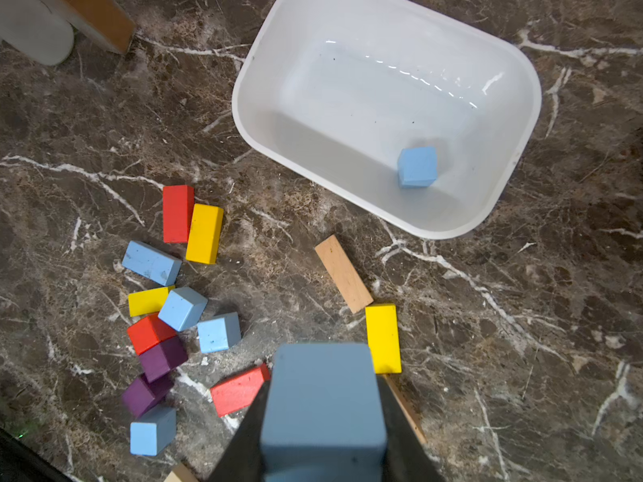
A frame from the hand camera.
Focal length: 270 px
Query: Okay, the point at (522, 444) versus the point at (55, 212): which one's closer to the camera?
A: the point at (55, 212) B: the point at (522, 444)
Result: B: the point at (522, 444)
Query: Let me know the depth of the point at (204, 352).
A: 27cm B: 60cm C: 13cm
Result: A: 27cm
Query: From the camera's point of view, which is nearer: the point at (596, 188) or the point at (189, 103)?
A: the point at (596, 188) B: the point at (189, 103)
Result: A: the point at (596, 188)
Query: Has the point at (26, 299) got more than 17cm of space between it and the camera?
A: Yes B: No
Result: A: Yes
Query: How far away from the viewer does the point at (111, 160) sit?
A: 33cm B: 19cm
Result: A: 33cm
